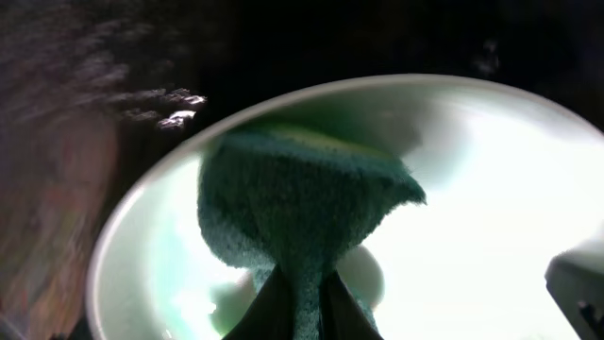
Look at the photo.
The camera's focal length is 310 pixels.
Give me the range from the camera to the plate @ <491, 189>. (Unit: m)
About 0.113 m.
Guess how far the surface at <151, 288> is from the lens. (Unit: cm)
About 12.7 cm.
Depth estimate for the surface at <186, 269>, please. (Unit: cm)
About 12.4 cm.
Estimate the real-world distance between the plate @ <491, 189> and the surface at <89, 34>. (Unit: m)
About 0.136 m.
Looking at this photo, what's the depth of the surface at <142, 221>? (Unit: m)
About 0.111 m.
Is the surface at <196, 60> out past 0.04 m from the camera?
Yes.
